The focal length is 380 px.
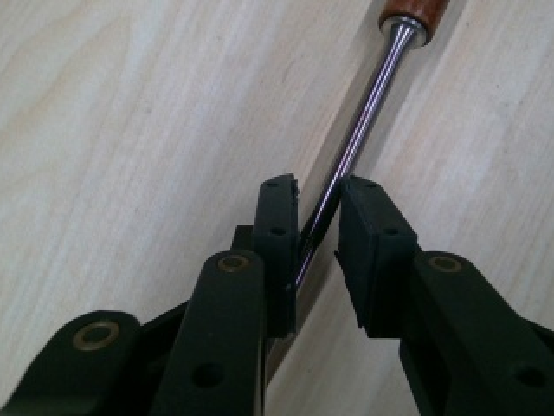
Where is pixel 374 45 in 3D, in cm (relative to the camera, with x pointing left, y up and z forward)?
(-3.3, 5.4, 12.4)

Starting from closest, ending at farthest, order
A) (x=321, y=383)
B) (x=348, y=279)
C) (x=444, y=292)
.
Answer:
(x=444, y=292) → (x=348, y=279) → (x=321, y=383)

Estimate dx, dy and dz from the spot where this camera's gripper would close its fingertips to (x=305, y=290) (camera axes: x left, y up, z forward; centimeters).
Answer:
(0.5, -2.5, 1.0)

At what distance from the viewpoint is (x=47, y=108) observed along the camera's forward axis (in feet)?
0.429

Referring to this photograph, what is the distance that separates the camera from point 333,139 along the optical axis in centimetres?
12.4

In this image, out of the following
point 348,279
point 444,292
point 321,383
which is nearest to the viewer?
point 444,292

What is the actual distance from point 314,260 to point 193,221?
0.138ft

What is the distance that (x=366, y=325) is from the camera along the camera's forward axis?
0.278 feet

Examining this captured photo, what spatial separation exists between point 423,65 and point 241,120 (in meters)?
0.063

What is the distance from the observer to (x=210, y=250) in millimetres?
124

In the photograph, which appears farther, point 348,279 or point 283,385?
point 283,385

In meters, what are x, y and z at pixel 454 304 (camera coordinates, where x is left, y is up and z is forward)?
(-0.029, -0.016, 0.061)

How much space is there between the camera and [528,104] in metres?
0.120

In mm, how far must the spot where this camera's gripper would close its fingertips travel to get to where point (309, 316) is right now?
34

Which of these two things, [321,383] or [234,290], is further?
[321,383]

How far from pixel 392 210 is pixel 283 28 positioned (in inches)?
3.08

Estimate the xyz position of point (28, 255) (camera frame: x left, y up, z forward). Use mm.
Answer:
(83, -16, 128)

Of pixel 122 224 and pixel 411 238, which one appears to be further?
pixel 122 224

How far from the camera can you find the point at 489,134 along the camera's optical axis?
0.395 feet

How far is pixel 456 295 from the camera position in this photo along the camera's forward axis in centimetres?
6.3

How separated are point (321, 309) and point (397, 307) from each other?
0.138 feet

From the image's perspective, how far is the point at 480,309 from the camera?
2.34 inches

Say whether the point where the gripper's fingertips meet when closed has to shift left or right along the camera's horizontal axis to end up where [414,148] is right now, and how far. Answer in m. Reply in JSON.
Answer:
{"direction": "right", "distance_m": 0.031}

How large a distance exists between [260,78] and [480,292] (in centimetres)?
9.5

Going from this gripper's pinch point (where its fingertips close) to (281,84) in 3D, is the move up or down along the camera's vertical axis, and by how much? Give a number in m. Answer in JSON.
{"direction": "up", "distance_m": 0.044}

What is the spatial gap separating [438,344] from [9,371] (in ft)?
0.443

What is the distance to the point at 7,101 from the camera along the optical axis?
0.432ft
